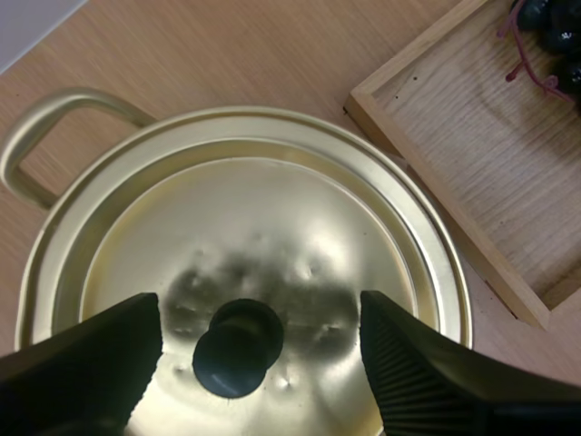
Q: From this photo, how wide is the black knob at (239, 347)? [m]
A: 0.023 meters
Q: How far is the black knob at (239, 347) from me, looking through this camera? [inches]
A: 4.2 inches
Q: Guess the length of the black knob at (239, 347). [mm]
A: 33 millimeters
